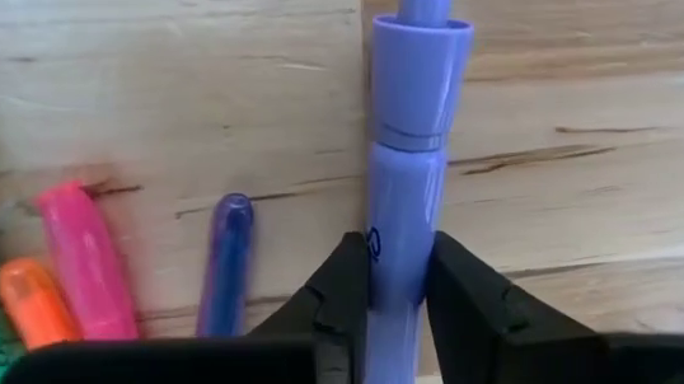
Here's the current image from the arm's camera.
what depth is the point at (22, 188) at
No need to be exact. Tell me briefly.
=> The estimated depth of the point at (22, 188) from the camera is 10 cm.
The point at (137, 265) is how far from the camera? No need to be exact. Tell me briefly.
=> The point at (137, 265) sits 11 cm from the camera.
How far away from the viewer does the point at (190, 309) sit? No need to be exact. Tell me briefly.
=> The z-distance from the camera to the point at (190, 309) is 12 cm.
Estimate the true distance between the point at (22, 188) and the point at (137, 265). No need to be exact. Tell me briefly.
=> The point at (137, 265) lies at a distance from the point at (22, 188) of about 3 cm.
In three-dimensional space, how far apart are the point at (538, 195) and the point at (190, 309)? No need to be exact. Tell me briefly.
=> A string stretched from the point at (538, 195) to the point at (190, 309) would measure 10 cm.
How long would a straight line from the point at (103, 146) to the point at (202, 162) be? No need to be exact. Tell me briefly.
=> The distance from the point at (103, 146) to the point at (202, 162) is 2 cm.
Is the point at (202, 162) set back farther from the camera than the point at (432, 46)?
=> yes
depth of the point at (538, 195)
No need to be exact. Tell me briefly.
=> The z-distance from the camera to the point at (538, 195) is 10 cm.
